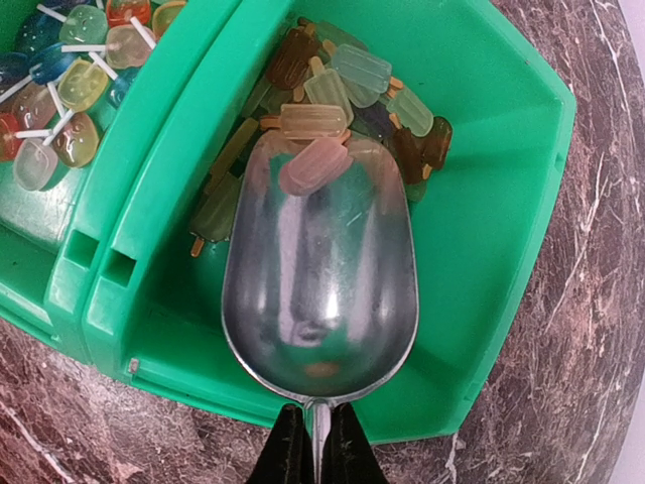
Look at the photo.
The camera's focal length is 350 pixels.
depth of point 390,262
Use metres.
0.116 metres
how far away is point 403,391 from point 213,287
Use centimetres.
9.5 centimetres
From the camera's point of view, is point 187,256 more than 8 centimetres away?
yes
